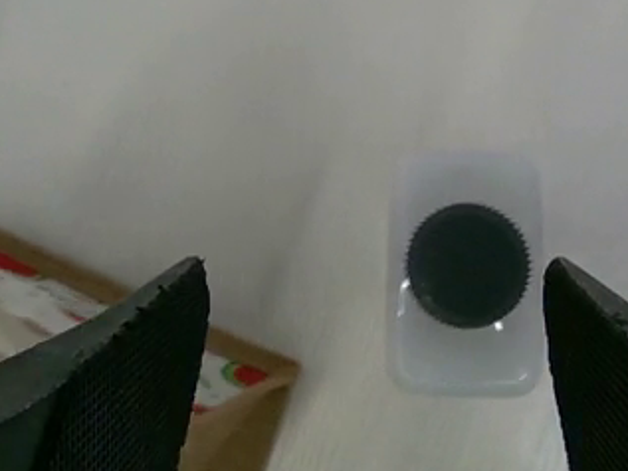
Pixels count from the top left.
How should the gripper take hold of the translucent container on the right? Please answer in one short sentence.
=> It should close gently on opposite sides of the container, avoiding excessive force.
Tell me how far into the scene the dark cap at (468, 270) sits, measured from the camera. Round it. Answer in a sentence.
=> The dark cap at (468, 270) is at a depth of 0.21 meters.
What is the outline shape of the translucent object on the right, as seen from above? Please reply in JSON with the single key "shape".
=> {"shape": "rounded rectangle"}
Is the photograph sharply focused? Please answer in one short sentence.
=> No, the image is somewhat blurry and lacks fine detail.
